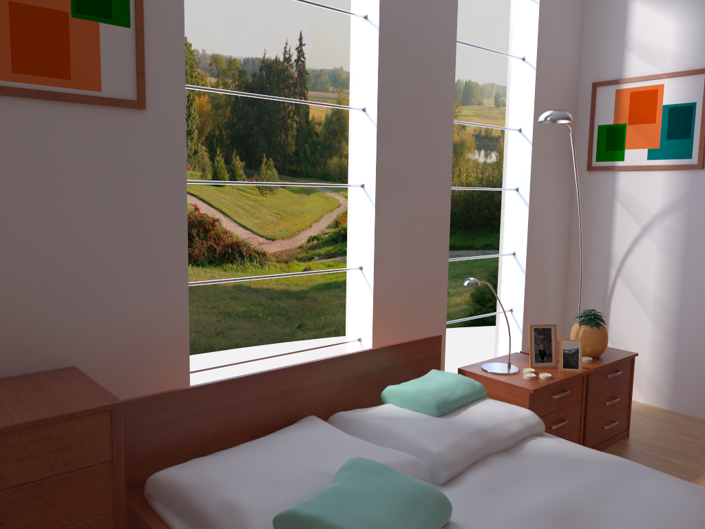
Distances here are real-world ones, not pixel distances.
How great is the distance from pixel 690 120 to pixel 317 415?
2514mm

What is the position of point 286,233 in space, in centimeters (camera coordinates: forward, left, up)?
(481, 52, 24)

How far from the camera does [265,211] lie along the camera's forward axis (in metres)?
4.70

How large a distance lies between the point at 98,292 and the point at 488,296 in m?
4.19

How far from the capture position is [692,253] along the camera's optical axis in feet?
10.7

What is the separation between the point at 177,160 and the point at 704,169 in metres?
2.69

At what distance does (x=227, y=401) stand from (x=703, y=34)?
9.83ft

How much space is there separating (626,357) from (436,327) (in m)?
0.90

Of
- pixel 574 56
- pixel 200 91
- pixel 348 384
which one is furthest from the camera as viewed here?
pixel 200 91

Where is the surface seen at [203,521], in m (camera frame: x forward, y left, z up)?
(1.56, 0.38, -0.66)

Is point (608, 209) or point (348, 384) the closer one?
point (348, 384)

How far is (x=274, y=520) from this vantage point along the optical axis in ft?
4.70

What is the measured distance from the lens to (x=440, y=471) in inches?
73.1

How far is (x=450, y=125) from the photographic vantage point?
9.77ft

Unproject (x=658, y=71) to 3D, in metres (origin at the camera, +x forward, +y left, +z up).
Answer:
(3.34, -1.68, 1.06)

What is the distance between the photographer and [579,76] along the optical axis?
3.69 meters

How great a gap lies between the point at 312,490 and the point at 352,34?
1976 millimetres

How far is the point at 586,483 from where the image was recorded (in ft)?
6.22

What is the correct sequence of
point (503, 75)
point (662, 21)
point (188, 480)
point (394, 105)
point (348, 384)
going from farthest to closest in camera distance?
point (503, 75) > point (662, 21) > point (394, 105) > point (348, 384) > point (188, 480)

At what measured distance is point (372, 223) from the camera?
2726mm

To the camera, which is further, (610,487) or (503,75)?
(503,75)

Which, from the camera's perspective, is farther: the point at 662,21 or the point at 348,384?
the point at 662,21

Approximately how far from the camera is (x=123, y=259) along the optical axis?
2005 millimetres
